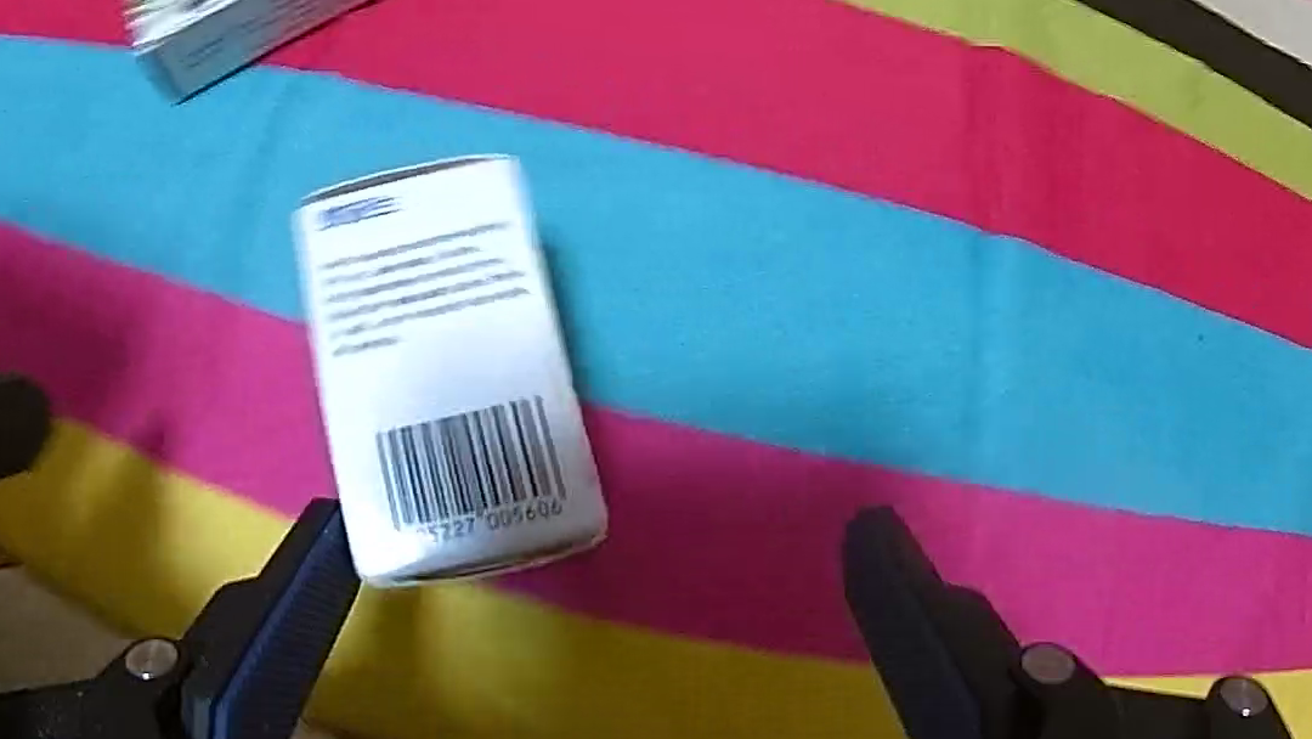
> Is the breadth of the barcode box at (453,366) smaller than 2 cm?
No
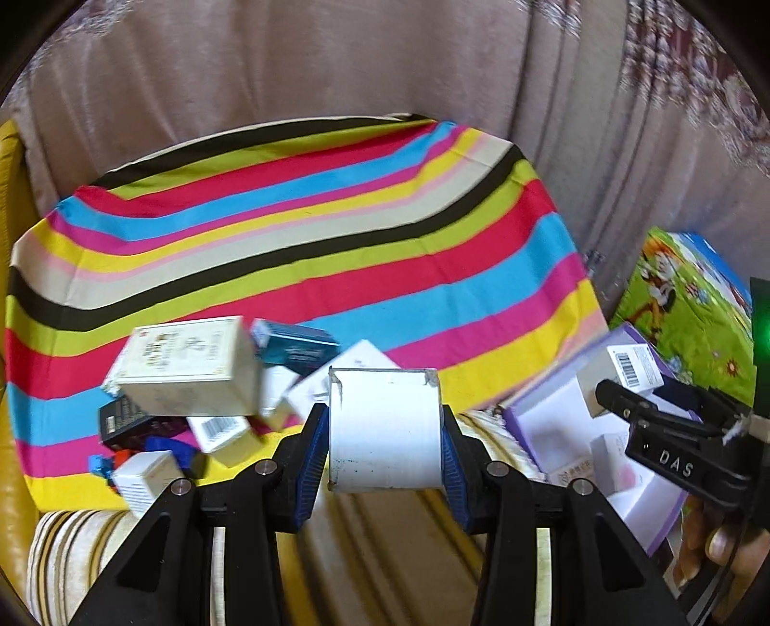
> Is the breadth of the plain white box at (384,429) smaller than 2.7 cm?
No
